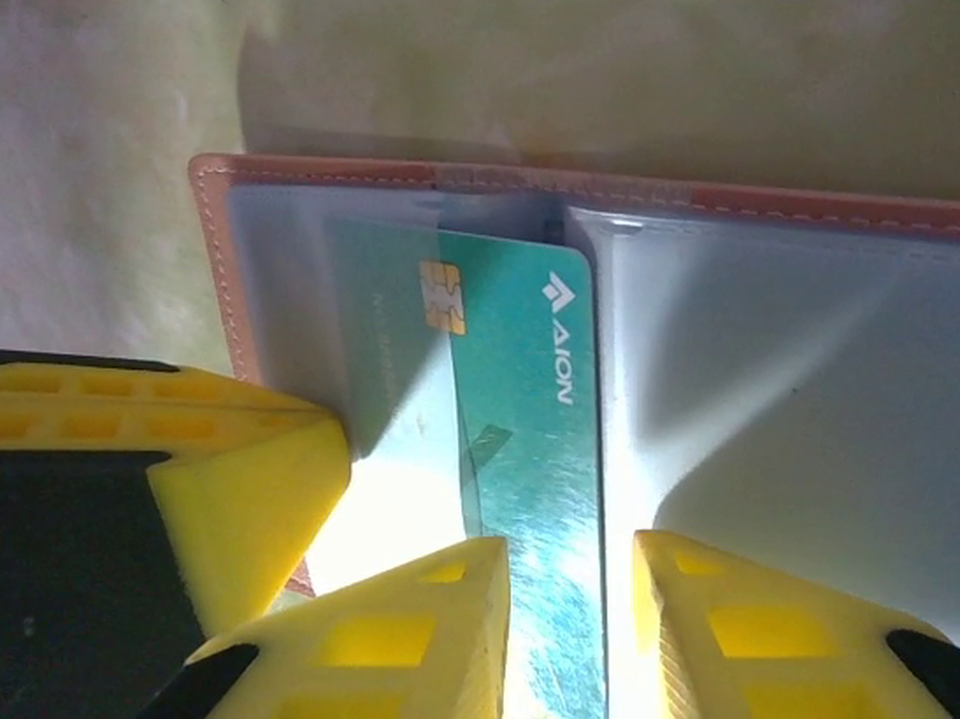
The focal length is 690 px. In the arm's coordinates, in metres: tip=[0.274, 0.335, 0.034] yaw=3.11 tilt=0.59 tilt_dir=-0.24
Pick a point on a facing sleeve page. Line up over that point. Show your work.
Facing sleeve page: pixel (869, 404)
Spot straight below the gripper: (623, 510)
Offset right in the picture ≈ 0.032 m
Offset up in the picture ≈ 0.025 m
Picture right, in the arm's axes = (cos(yaw), sin(yaw)) = (cos(3.11), sin(3.11)) = (-1.000, 0.032)
Picture up, in the arm's axes = (-sin(yaw), cos(yaw)) = (-0.032, -1.000)
Move = offset right × picture right + offset up × picture up = 0.032 × (-1.000, 0.032) + 0.025 × (-0.032, -1.000) = (-0.033, -0.024) m
Goal = tip + move = (0.274, 0.335) + (-0.033, -0.024) = (0.241, 0.311) m
Length of the move = √((-0.033)² + (-0.024)²) = 0.041 m
Lined up to begin with (within 0.02 m)? 0.041 ≥ 0.02, so no
